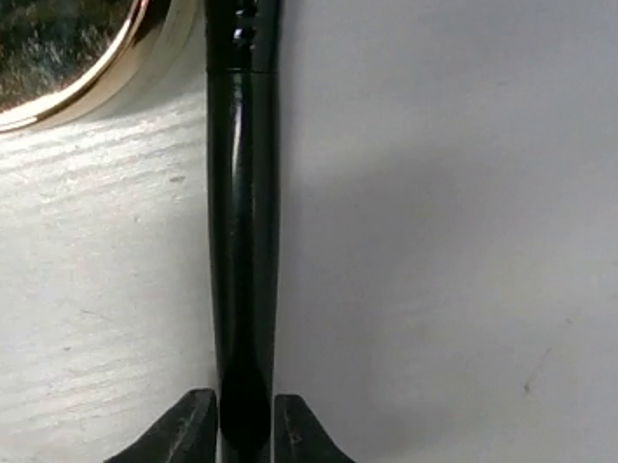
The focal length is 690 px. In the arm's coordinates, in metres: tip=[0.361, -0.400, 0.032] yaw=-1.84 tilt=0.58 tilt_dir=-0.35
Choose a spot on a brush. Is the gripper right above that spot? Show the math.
Brush: pixel (245, 231)
Where the gripper would land: (245, 405)
Offset right in the picture: about 0.000 m
Offset up in the picture: about 0.038 m
Picture right, in the arm's axes = (cos(yaw), sin(yaw)) = (cos(-1.84), sin(-1.84)) = (-0.266, -0.964)
Picture up, in the arm's axes = (-sin(yaw), cos(yaw)) = (0.964, -0.266)
Move = offset right * picture right + offset up * picture up = 0.000 * (-0.266, -0.964) + 0.038 * (0.964, -0.266) = (0.037, -0.010) m
New position = tip + move = (0.361, -0.400) + (0.037, -0.010) = (0.398, -0.410) m
Distance to move = sqrt(0.037^2 + (-0.010)^2) = 0.038 m
Lined up (within 0.02 m)? 0.038 >= 0.02, so no
